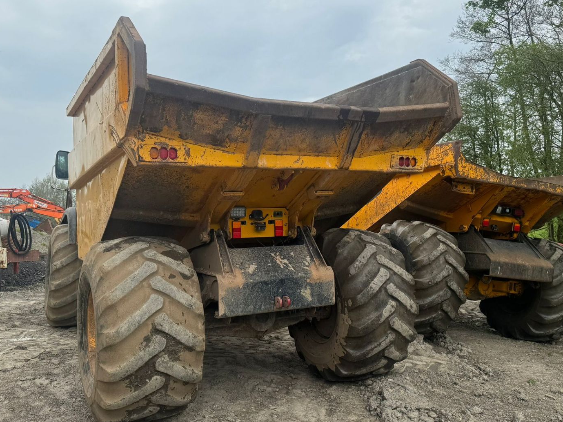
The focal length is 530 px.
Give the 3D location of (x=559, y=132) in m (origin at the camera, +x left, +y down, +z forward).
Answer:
(-6.31, -1.80, 12.07)

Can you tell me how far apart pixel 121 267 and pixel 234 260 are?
712mm

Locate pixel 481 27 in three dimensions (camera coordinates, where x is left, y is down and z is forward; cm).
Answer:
(-370, -339, 975)

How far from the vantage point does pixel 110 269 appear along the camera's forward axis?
287 cm

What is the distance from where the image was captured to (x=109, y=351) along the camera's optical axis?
107 inches

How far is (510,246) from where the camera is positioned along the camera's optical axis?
559 centimetres

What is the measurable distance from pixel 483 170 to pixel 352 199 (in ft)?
5.77

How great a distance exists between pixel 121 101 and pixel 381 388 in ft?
7.80

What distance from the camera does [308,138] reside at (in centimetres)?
302

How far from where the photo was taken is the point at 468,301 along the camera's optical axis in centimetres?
840

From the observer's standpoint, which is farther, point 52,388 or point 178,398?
point 52,388

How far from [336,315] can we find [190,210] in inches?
47.3

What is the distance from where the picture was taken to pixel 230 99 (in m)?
2.68

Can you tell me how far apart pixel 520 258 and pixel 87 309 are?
410 cm

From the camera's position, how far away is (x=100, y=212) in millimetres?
3612

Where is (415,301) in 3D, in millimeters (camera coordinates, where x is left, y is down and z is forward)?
(-931, 628, 3719)

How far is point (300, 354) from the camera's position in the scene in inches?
160

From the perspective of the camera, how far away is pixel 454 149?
16.2 ft

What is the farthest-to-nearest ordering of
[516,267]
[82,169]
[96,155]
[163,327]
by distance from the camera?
[516,267] → [82,169] → [96,155] → [163,327]

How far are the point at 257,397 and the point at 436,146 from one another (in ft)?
9.68

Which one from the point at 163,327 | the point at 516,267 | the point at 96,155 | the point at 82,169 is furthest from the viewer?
the point at 516,267

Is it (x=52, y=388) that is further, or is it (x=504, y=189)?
(x=504, y=189)

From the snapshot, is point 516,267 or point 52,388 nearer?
point 52,388
